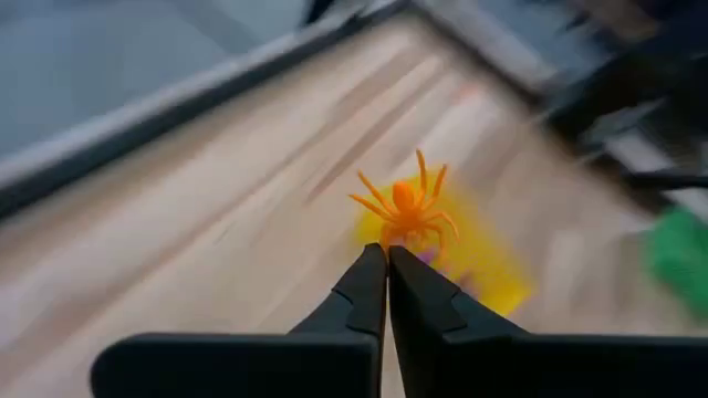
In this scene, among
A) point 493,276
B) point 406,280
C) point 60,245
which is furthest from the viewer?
point 493,276

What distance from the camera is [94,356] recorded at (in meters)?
0.225

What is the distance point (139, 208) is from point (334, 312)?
273 millimetres

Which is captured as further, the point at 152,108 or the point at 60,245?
the point at 152,108

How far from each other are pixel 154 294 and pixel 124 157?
4.78 inches

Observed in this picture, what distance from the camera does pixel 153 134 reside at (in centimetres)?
31.7

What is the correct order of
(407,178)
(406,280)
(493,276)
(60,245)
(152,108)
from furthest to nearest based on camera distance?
(407,178), (493,276), (152,108), (60,245), (406,280)

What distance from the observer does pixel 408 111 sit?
0.474 meters

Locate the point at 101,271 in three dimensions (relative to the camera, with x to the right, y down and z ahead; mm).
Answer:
(-179, 49, 250)

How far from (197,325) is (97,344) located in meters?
0.059

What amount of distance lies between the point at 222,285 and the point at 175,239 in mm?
53

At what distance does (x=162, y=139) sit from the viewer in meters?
0.318

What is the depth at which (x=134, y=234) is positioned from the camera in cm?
27.0

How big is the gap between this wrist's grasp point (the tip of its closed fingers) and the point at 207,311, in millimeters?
205

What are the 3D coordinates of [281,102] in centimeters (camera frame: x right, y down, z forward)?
(-8.2, -11.0, 39.5)

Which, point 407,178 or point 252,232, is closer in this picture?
point 252,232

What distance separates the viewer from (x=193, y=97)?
0.341 metres

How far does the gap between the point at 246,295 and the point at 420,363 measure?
235mm

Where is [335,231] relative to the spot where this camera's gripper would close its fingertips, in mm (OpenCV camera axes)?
(-30, 9, 232)

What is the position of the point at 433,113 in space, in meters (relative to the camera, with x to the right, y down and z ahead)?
(0.105, -0.122, 0.491)

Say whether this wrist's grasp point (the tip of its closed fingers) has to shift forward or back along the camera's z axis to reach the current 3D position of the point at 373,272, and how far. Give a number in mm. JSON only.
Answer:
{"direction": "back", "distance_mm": 26}

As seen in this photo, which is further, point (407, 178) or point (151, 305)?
point (407, 178)

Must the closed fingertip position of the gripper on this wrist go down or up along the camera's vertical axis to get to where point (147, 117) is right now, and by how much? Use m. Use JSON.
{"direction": "up", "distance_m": 0.093}

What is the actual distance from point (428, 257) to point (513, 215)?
16.7cm

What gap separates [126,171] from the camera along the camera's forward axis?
29.1 centimetres

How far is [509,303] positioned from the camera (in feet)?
1.183

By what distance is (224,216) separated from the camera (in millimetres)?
305
